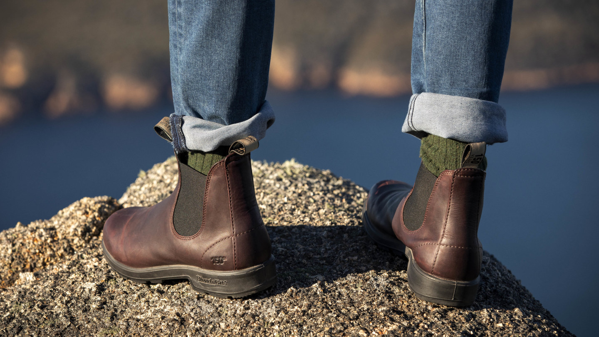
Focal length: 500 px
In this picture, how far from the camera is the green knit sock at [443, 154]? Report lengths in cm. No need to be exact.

66

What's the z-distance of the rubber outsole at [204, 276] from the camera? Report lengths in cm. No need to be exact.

70

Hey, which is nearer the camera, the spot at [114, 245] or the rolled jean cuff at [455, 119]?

rolled jean cuff at [455, 119]

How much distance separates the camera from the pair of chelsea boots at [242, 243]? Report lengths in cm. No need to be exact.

67

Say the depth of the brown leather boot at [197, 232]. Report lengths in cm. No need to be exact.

70

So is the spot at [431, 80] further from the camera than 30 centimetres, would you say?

yes

